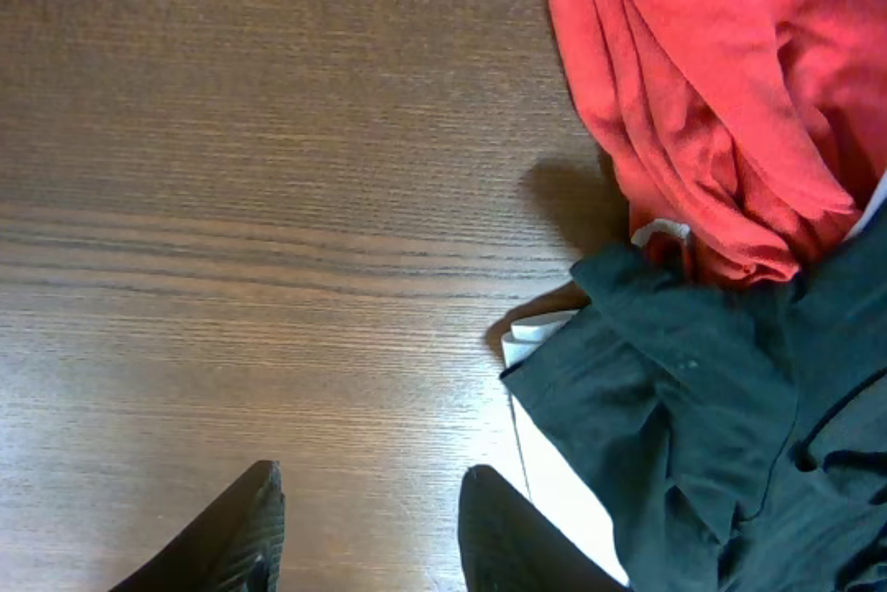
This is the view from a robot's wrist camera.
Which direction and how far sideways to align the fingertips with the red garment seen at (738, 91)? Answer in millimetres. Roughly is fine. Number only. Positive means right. +131
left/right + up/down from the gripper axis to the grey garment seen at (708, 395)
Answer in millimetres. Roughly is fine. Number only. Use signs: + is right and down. [+138, +57]
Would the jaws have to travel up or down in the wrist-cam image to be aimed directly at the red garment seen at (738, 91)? up
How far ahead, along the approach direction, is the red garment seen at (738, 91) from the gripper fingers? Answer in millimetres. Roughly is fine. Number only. 131
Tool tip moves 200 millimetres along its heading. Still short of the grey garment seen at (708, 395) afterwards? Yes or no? no
